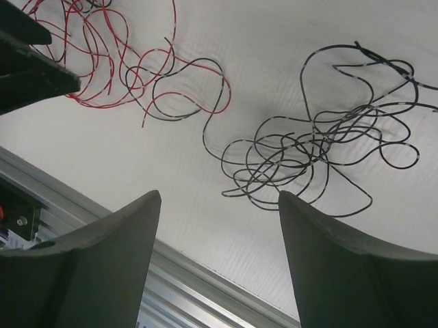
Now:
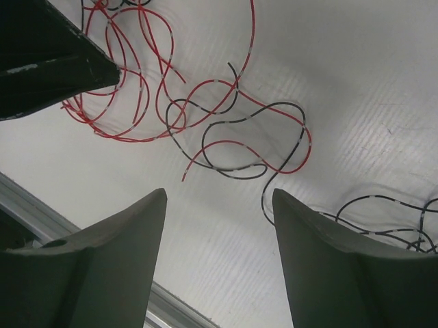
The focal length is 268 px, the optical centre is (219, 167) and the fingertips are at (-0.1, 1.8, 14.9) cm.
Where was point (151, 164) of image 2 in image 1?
[120, 119]
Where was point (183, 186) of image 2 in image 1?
[144, 132]
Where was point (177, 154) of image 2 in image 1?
[137, 108]
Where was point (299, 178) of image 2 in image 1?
[227, 116]
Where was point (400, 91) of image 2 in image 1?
[280, 41]
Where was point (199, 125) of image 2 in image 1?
[150, 84]
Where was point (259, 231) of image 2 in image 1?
[203, 163]
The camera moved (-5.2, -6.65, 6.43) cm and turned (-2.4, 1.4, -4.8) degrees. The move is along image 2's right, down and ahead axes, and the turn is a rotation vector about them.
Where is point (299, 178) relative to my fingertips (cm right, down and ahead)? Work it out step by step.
In image 1: (227, 116)
Lens distortion: small
Corrected for the turn = (227, 116) rotated by (2.4, -1.4, 4.8) degrees = (225, 105)
Parallax in x = 225 − 299 = -74 px
Pixels from centre = 225 − 219 = 6 px
Depth = (focal length × move right − pixels from centre × move ahead) ÷ parallax = (268 × (-5.2) − 6 × 6.43) ÷ (-74) = (-1393.6 − 38.58) ÷ (-74) = -1432.18 ÷ (-74) = 19.4 cm
Right of the camera = (x − centre x) × depth ÷ focal length = (299 − 219) × 19.4 ÷ 268 = 5.8 cm
Down from the camera = (y − centre y) × depth ÷ focal length = (178 − 167) × 19.4 ÷ 268 = 0.8 cm
Offset = (right, down, depth) − fingertips = (5.8, 0.8, 19.4) − (-0.1, 1.8, 14.9) = (5.9, -1.0, 4.5) cm
Would closing now pinch that exact spot? no
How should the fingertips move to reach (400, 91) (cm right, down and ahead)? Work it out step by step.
In image 1: (280, 41)
Lens distortion: small
Corrected for the turn = (280, 41) rotated by (2.4, -1.4, 4.8) degrees = (285, 33)
Parallax in x = 285 − 400 = -115 px
Pixels from centre = 285 − 219 = 66 px
Depth = (focal length × move right − pixels from centre × move ahead) ÷ parallax = (268 × (-5.2) − 66 × 6.43) ÷ (-115) = (-1393.6 − 424.38) ÷ (-115) = -1817.98 ÷ (-115) = 15.8 cm
Right of the camera = (x − centre x) × depth ÷ focal length = (400 − 219) × 15.8 ÷ 268 = 10.7 cm
Down from the camera = (y − centre y) × depth ÷ focal length = (91 − 167) × 15.8 ÷ 268 = -4.5 cm
Offset = (right, down, depth) − fingertips = (10.7, -4.5, 15.8) − (-0.1, 1.8, 14.9) = (10.8, -6.3, 0.9) cm
Would closing now pinch that exact spot? no
